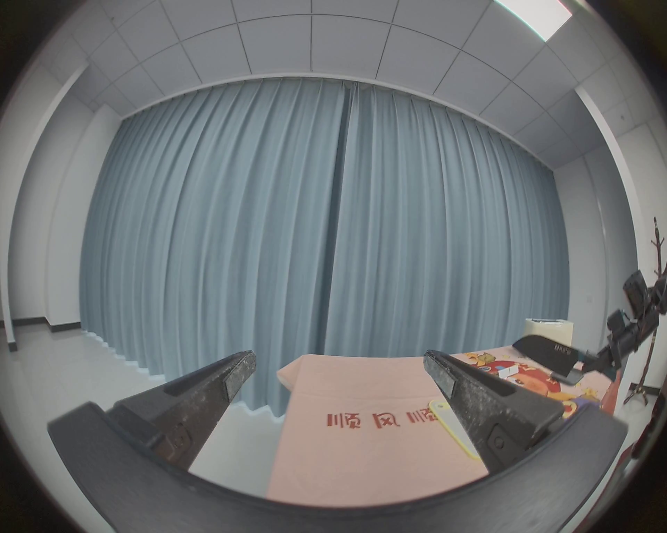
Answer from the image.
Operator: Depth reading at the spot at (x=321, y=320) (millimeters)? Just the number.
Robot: 1067
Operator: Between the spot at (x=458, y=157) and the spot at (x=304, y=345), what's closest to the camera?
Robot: spot at (x=304, y=345)
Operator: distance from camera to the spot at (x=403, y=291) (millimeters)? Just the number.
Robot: 1131
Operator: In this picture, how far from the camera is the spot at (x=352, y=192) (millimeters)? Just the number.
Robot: 1100
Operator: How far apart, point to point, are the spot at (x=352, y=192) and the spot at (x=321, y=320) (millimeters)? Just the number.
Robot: 824
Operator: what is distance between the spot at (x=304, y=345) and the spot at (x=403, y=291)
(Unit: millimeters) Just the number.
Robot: 710
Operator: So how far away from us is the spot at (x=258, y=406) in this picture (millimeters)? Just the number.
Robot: 1021
